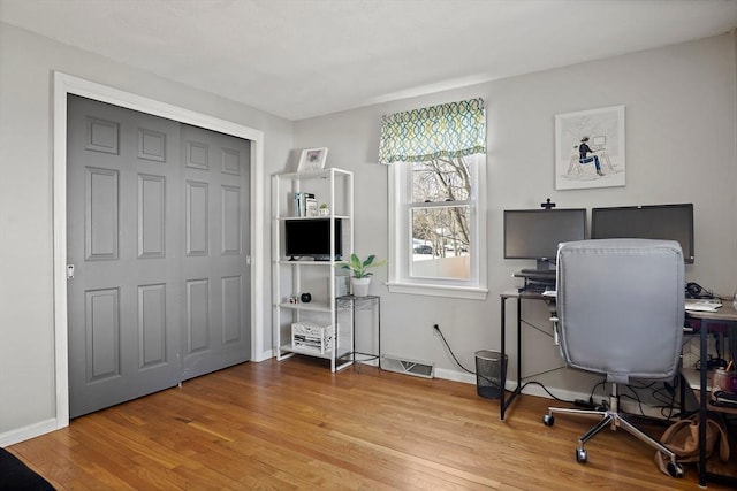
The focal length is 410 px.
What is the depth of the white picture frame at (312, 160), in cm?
402.0
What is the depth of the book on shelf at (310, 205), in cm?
396.3
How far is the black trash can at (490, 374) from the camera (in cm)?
304.9
